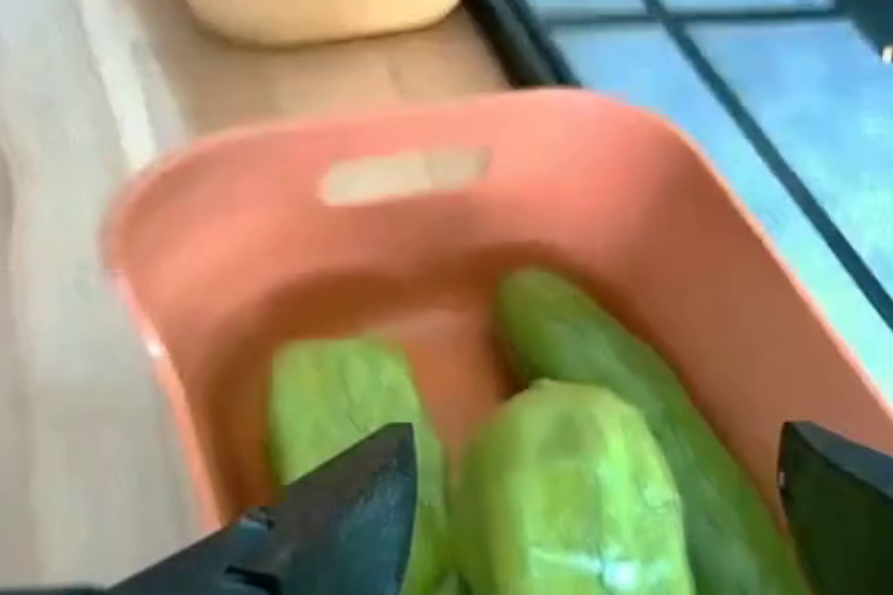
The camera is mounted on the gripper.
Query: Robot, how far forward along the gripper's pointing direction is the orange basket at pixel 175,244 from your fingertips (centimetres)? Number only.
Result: 4.9
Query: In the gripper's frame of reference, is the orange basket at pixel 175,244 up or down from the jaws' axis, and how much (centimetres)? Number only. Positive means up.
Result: +2.5
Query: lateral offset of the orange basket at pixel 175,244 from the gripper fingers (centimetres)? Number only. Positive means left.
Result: +8.7
